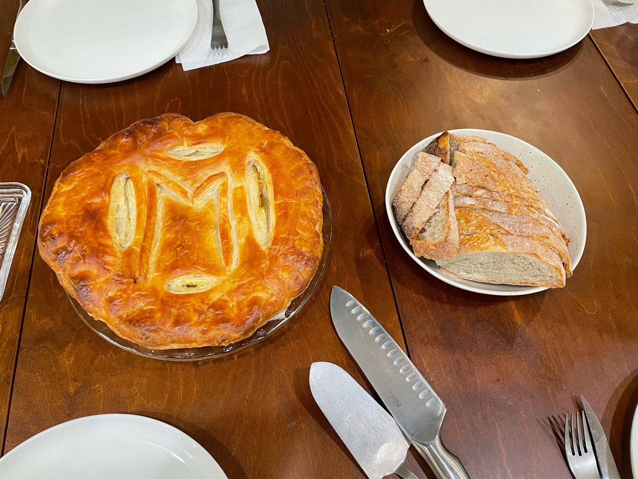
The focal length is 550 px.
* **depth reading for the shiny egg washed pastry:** 58 cm
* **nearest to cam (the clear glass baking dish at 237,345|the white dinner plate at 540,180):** The clear glass baking dish
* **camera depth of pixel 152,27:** 80 cm
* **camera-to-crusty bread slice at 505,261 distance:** 58 cm
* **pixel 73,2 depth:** 83 cm
